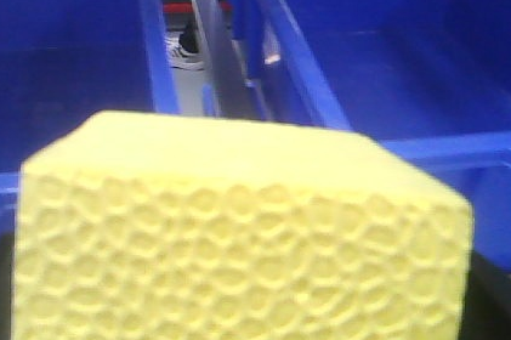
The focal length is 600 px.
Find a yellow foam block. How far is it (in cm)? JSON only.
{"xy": [215, 268], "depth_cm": 7.7}
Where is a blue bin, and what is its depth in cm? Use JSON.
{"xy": [429, 32], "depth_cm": 88.3}
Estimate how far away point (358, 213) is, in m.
0.08
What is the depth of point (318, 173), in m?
0.08
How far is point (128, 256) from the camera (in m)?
0.08
